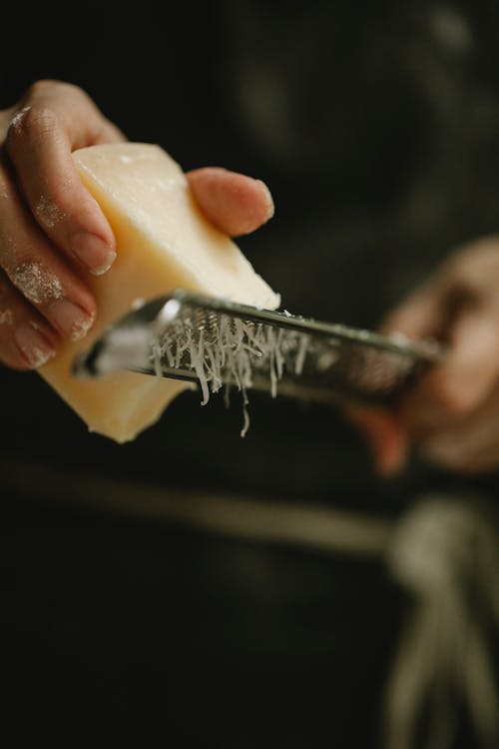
(1) I want to know how far the metal grater @ (255, 353) is from the camera. Measure in millimetres. Leave out the unit.
Solution: 335
(2) Could you tell me the width of the block of hard cheese in millimetres? Leave out the unit.
Solution: 56
(3) What's the depth of the block of hard cheese in this frame in millimetres? Leave out the unit.
Solution: 320
